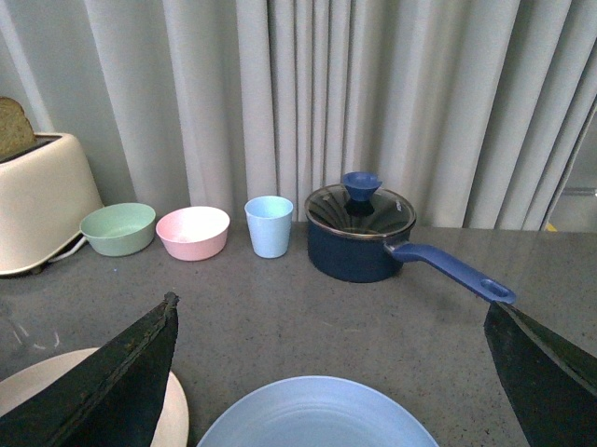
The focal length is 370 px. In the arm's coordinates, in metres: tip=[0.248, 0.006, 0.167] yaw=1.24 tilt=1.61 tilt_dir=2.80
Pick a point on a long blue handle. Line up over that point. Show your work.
Long blue handle: at (461, 272)
Spot straight below the gripper: below the picture
Offset right in the picture ~ 0.177 m
Offset up in the picture ~ 0.280 m
Picture right, in the arm's axes = (cos(yaw), sin(yaw)) = (cos(1.24), sin(1.24)) = (0.325, 0.946)
Picture up, in the arm's axes = (-sin(yaw), cos(yaw)) = (-0.946, 0.325)
Move = offset right * picture right + offset up * picture up = 0.177 * (0.325, 0.946) + 0.280 * (-0.946, 0.325) = (-0.207, 0.258) m
Target = tip + move = (0.248, 0.006) + (-0.207, 0.258) = (0.041, 0.264) m
Length of the move = sqrt((-0.207)**2 + 0.258**2) = 0.331 m
Lined up before the move (within 0.02 m)? 0.331 >= 0.02, so no
